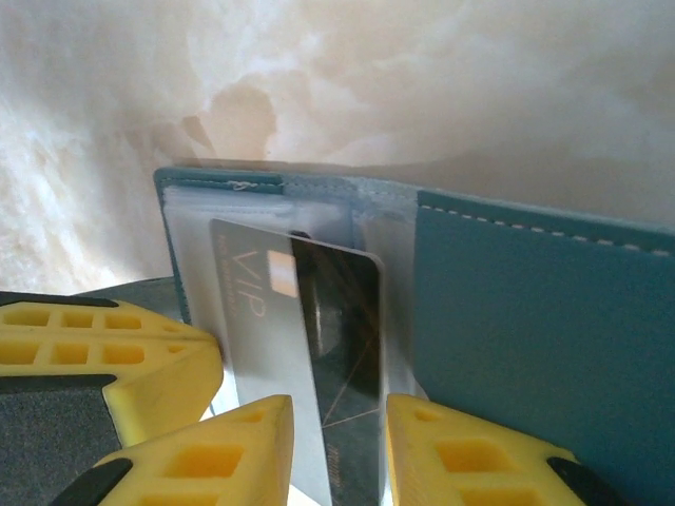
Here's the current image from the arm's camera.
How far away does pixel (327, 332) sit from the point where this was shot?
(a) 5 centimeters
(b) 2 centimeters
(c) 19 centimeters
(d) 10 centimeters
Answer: (d)
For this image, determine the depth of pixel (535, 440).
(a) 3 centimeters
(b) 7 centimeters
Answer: (b)
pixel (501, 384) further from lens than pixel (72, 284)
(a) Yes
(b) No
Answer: (b)
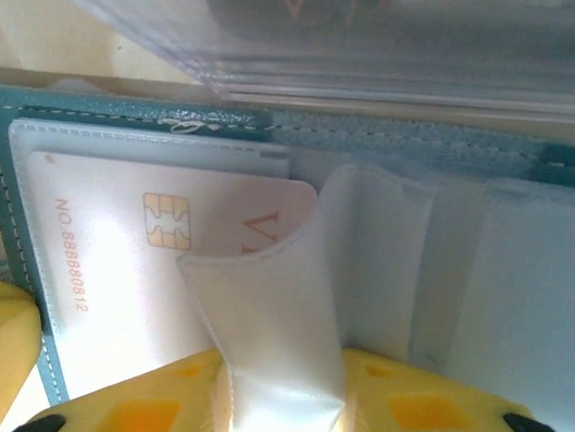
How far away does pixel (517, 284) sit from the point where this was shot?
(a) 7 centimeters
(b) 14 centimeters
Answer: (a)
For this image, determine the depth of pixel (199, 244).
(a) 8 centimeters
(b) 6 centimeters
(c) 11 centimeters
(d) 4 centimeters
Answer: (a)
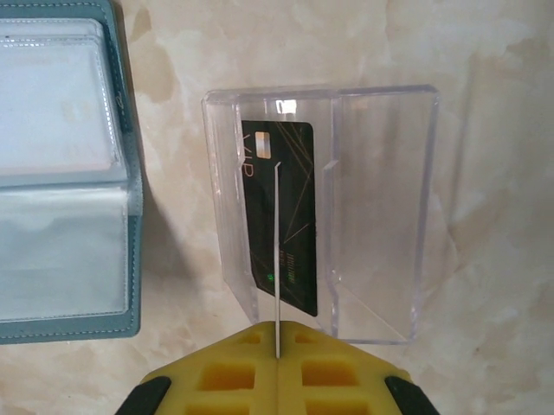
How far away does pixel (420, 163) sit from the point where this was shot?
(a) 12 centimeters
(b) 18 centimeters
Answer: (b)
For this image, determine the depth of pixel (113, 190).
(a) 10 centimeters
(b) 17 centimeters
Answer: (b)
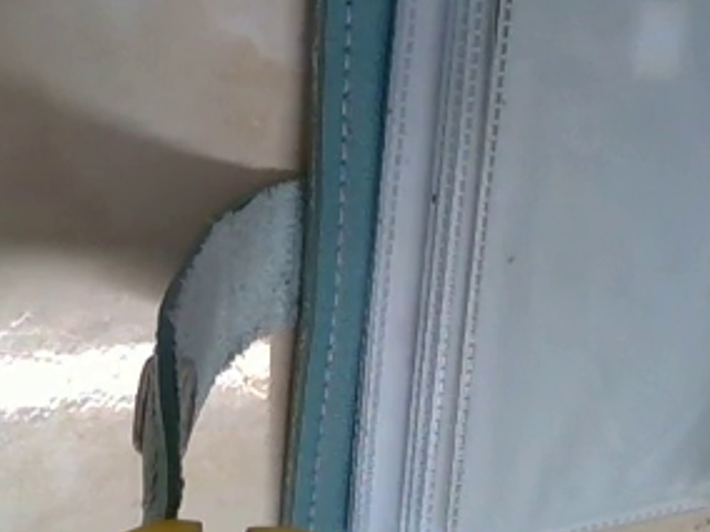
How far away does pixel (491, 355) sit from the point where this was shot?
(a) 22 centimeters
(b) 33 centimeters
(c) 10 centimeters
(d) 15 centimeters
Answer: (d)
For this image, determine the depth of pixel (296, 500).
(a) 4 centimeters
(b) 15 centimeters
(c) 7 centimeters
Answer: (b)
